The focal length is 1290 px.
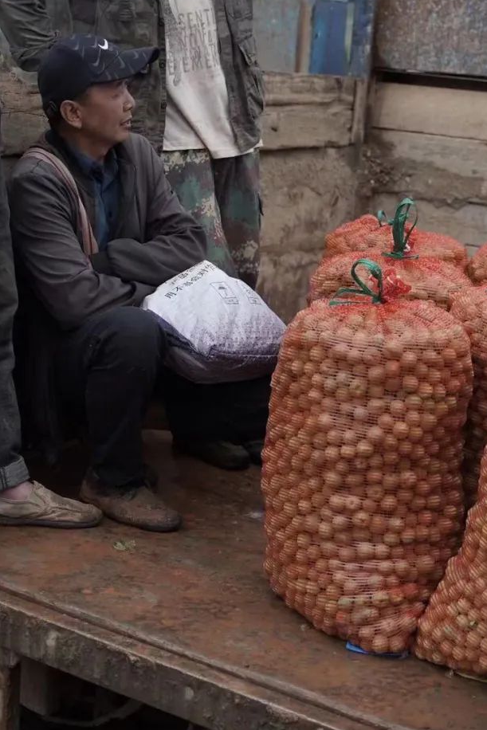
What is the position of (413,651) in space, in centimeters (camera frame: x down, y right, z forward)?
(54, 32, 249)

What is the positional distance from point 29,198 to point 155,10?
2.85 ft

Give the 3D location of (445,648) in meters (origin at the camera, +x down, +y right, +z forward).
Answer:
(0.51, 0.37, 2.40)

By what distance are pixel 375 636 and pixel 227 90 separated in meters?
2.01

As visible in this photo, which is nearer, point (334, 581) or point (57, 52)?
point (334, 581)

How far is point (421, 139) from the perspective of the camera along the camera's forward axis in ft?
16.6

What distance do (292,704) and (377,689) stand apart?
171 mm

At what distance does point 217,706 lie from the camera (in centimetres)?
231

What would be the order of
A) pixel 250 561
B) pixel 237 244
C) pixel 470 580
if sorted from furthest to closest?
pixel 237 244
pixel 250 561
pixel 470 580

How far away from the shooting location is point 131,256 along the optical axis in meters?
3.33

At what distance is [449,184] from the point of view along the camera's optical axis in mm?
4975

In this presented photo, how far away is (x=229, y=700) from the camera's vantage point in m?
2.30

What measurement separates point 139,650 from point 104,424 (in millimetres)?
813

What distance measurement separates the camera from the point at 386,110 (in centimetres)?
515

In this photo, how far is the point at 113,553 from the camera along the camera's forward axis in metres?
2.92

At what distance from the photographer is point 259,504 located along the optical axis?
3.30 m

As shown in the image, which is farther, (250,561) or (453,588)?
(250,561)

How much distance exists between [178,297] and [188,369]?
18cm

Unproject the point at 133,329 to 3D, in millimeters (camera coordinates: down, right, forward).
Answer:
(-84, -261, 3073)

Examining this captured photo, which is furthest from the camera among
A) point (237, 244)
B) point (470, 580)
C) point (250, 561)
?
point (237, 244)

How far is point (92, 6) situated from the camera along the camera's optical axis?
3.74 metres

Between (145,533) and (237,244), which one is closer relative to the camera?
(145,533)

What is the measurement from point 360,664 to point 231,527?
76 centimetres
